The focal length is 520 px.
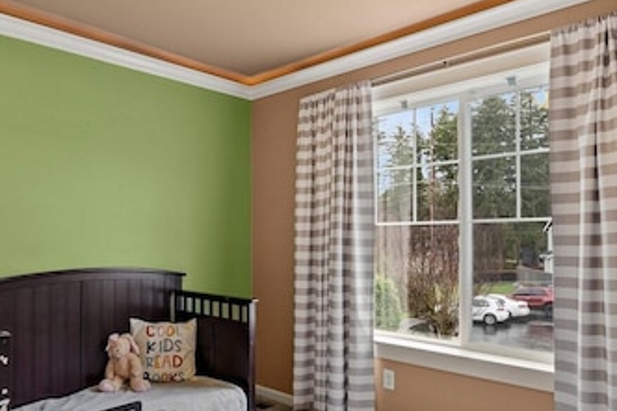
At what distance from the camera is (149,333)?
2.96 meters

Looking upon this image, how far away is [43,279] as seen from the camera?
2.67 m

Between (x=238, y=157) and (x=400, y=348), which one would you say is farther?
(x=238, y=157)

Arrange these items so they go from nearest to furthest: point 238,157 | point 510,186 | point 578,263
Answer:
point 578,263
point 510,186
point 238,157

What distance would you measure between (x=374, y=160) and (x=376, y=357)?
1238 millimetres

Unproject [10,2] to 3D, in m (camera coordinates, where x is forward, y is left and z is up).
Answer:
(2.52, 1.50, 1.01)

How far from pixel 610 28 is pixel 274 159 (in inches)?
86.0

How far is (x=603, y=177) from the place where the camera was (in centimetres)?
244

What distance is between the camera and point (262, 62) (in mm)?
3597

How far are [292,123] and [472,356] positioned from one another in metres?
1.97

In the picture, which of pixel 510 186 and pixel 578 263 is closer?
pixel 578 263

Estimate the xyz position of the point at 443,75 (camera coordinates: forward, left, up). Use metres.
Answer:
(3.15, -0.75, 0.73)

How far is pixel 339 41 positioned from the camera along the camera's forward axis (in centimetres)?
329

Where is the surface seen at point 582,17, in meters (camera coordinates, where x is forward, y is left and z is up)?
(2.65, -1.25, 0.86)

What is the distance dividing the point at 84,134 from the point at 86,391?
4.79 feet

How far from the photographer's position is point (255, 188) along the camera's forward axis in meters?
4.06

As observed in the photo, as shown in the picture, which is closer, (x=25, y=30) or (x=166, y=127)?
(x=25, y=30)

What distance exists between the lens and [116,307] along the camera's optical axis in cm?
303

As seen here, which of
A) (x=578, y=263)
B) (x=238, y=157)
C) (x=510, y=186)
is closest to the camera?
(x=578, y=263)

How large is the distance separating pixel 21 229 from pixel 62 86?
2.78 feet

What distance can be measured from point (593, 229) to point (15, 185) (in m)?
2.81

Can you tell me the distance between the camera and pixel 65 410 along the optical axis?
7.91 ft

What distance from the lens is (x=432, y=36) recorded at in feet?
10.1
